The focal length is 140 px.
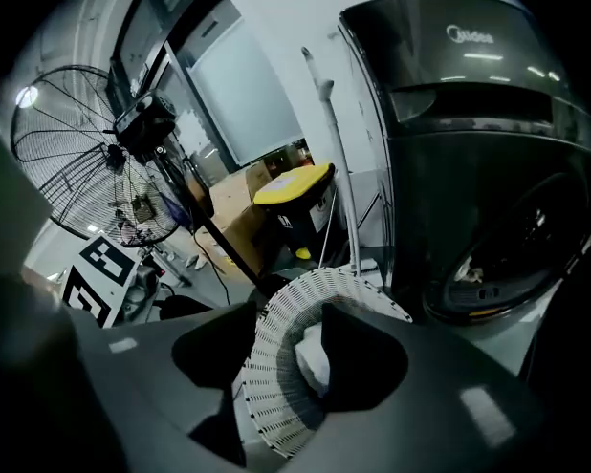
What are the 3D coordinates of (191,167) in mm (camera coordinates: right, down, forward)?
(-1391, -929, 1575)

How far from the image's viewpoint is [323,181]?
70.8 cm

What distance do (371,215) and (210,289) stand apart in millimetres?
1436

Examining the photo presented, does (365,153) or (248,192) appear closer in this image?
(365,153)

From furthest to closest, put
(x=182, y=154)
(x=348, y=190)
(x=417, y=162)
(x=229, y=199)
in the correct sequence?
(x=182, y=154) > (x=229, y=199) > (x=348, y=190) > (x=417, y=162)

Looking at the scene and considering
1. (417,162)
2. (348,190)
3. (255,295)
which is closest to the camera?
(417,162)

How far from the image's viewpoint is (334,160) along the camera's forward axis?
2.549 ft

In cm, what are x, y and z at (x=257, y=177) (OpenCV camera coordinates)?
(-28.3, -44.7, 102.1)

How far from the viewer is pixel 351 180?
655 mm

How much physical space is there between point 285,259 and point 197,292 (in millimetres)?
997

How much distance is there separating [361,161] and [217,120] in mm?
1431

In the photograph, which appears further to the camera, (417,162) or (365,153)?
(365,153)

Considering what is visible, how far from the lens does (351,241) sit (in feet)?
1.911

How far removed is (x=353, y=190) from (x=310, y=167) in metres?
0.292

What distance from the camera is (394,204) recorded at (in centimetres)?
15.1

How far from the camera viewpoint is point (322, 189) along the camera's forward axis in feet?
2.347

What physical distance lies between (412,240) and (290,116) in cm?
125.9

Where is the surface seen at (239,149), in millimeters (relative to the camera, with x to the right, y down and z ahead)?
(-569, -894, 1290)

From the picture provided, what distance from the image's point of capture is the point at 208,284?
50.03 inches

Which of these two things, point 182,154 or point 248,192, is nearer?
point 248,192

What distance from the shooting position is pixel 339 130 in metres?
0.662

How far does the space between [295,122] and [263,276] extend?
4.042 ft

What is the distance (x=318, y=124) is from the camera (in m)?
0.674
